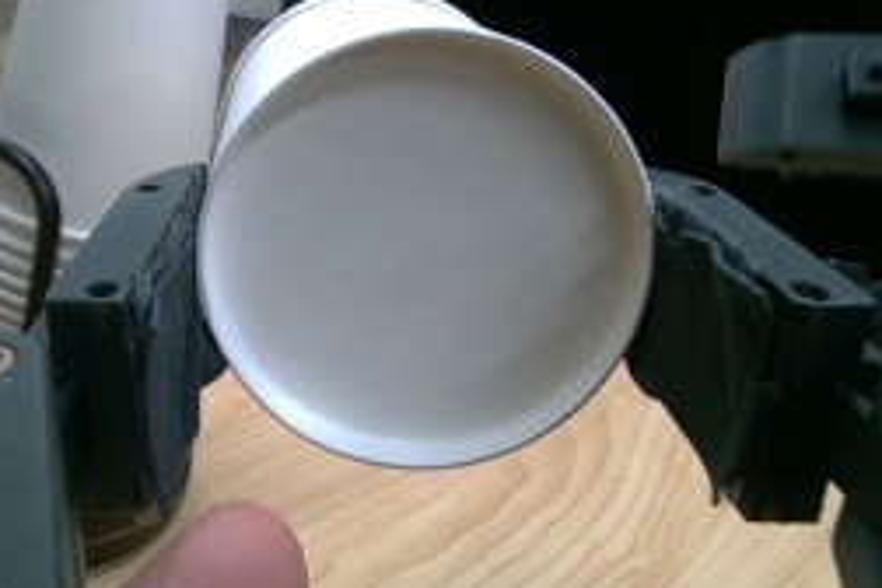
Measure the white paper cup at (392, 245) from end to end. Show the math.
Actual size ≈ 5.6 cm
Edge pixels: (201, 245), (649, 245)
Size in the image = 649 - 201 = 448 px
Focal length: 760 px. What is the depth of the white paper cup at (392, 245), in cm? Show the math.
Distance from the camera = focal length × actual size / size in the image = 760 × 5.6 / 448 = 9.5 cm
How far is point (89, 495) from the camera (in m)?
0.080
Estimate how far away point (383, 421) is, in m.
0.100
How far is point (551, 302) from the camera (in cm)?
9.8
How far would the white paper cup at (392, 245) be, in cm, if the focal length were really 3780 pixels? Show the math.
Distance from the camera = focal length × actual size / size in the image = 3780 × 5.6 / 448 = 47.2 cm
